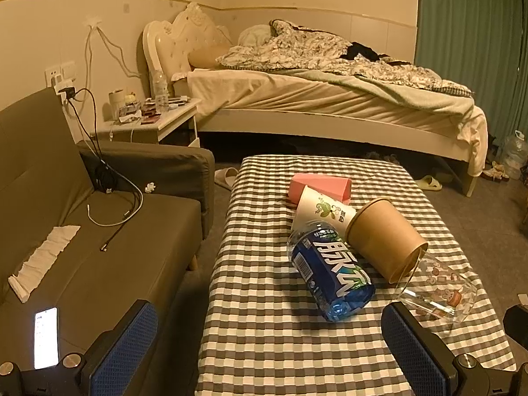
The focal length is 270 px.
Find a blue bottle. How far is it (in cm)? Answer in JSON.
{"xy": [338, 285], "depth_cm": 25.5}
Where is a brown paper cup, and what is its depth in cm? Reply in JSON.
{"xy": [380, 232], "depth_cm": 31.2}
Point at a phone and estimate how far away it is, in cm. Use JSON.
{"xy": [46, 321], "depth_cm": 44.1}
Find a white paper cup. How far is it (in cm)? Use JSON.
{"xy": [314, 205], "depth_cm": 36.2}
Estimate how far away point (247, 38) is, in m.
1.626
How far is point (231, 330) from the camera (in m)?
0.280
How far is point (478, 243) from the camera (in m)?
1.132
